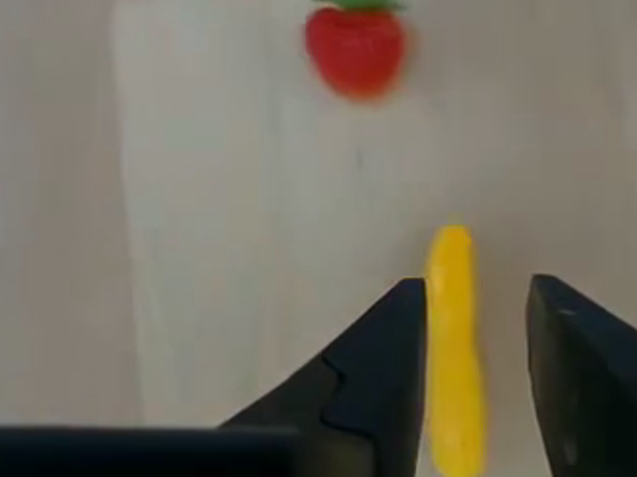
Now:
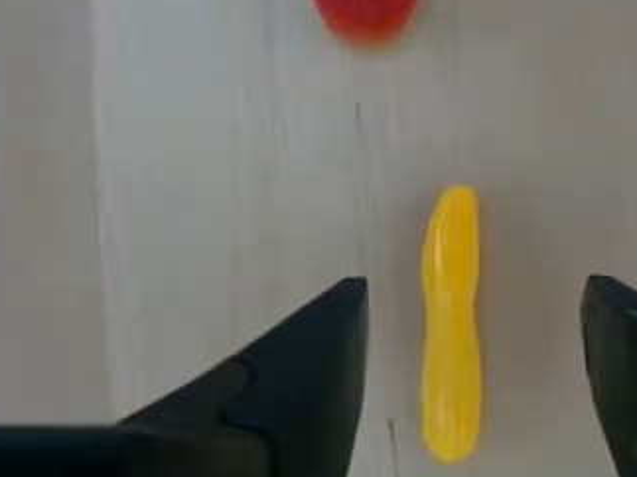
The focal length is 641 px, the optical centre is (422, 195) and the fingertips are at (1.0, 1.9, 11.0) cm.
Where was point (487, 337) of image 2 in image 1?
[488, 363]
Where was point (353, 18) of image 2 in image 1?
[348, 77]
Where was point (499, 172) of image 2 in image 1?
[492, 204]
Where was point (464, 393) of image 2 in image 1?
[469, 417]
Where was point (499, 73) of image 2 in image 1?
[485, 115]
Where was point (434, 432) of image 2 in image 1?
[443, 454]
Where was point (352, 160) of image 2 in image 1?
[356, 204]
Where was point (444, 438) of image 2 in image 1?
[453, 460]
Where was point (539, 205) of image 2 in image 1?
[529, 235]
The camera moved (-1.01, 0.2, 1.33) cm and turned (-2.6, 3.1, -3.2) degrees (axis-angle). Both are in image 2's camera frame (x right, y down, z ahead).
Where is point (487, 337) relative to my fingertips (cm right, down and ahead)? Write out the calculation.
Same point in image 1: (488, 363)
Lens distortion: small
Corrected for the turn = (488, 363) rotated by (2.6, -3.1, 3.2) degrees = (444, 334)
Shift in x = 444 − 487 = -43 px
Pixels from centre = 444 − 422 = 22 px
Depth = (focal length × move right − pixels from centre × move ahead) ÷ shift = (641 × (-1.01) − 22 × 1.33) ÷ (-43) = (-647.41 − 29.26) ÷ (-43) = -676.67 ÷ (-43) = 15.7 cm
Right of the camera = (x − centre x) × depth ÷ focal length = (487 − 422) × 15.7 ÷ 641 = 1.6 cm
Down from the camera = (y − centre y) × depth ÷ focal length = (337 − 195) × 15.7 ÷ 641 = 3.5 cm
From the fingertips = (right, down, depth) − fingertips = (1.6, 3.5, 15.7) − (1.0, 1.9, 11.0) = (0.6, 1.6, 4.7) cm
Between the fingers? no
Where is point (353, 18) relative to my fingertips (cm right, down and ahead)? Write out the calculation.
Same point in image 1: (348, 77)
Lens distortion: small
Corrected for the turn = (348, 77) rotated by (2.6, -3.1, 3.2) degrees = (319, 41)
Shift in x = 319 − 353 = -34 px
Pixels from centre = 319 − 422 = -103 px
Depth = (focal length × move right − pixels from centre × move ahead) ÷ shift = (641 × (-1.01) − (-103) × 1.33) ÷ (-34) = (-647.41 − (-136.99)) ÷ (-34) = -510.42 ÷ (-34) = 15.0 cm
Right of the camera = (x − centre x) × depth ÷ focal length = (353 − 422) × 15.0 ÷ 641 = -1.6 cm
Down from the camera = (y − centre y) × depth ÷ focal length = (18 − 195) × 15.0 ÷ 641 = -4.1 cm
From the fingertips = (right, down, depth) − fingertips = (-1.6, -4.1, 15.0) − (1.0, 1.9, 11.0) = (-2.6, -6.0, 4.0) cm
Between the fingers? no
